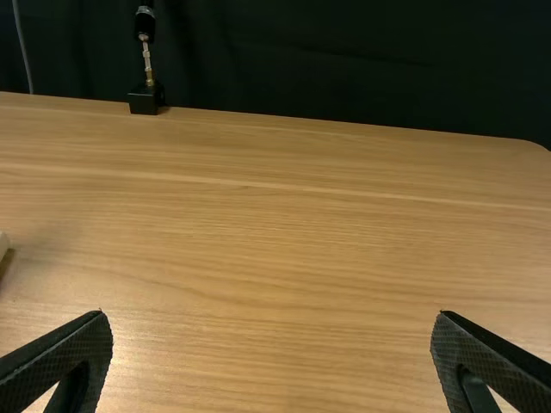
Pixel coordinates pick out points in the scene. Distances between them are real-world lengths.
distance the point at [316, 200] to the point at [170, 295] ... 20.0 centimetres
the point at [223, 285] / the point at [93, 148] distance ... 30.7 centimetres
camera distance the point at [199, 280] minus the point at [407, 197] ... -13.0 centimetres
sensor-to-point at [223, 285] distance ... 28.6 centimetres
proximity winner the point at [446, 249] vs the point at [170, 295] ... the point at [170, 295]
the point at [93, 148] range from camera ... 46.0 centimetres
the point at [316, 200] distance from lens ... 39.7 centimetres
